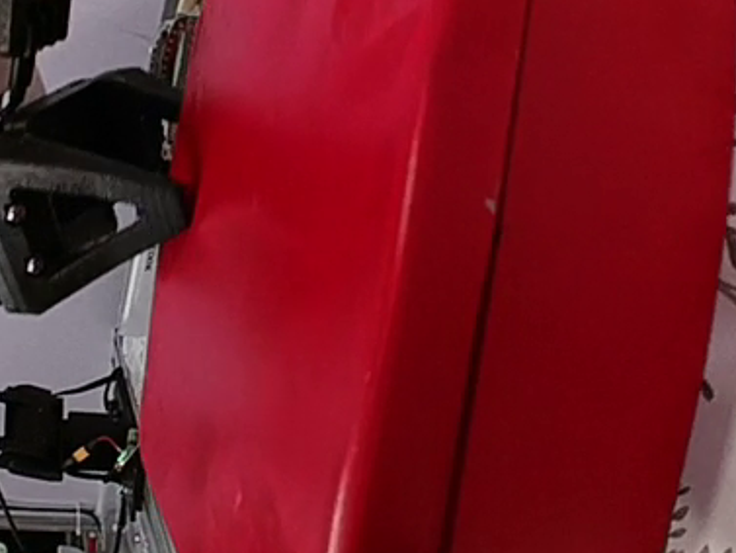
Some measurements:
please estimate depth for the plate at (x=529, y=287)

No plate visible

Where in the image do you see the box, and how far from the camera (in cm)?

(x=387, y=235), 8.2 cm

